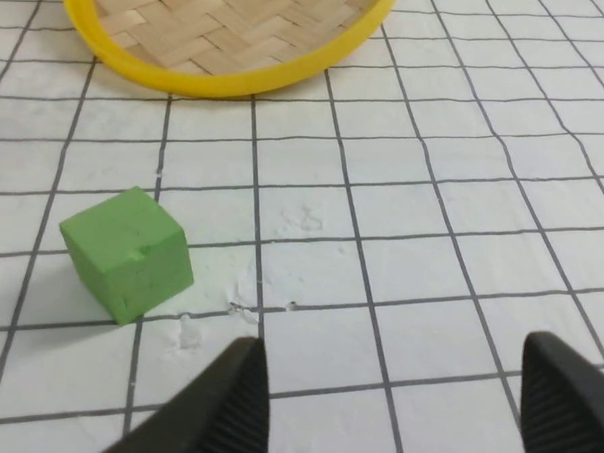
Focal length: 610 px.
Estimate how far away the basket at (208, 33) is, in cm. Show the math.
Actual size ≈ 17.5 cm
Edge pixels: (79, 32), (372, 32)
Size in pixels = 372 − 79 = 293 px
Depth = focal length × actual size / size in pixels = 610 × 17.5 / 293 = 36.4 cm
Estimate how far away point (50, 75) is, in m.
0.36
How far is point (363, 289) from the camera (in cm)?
27.3
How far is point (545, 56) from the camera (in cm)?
43.9
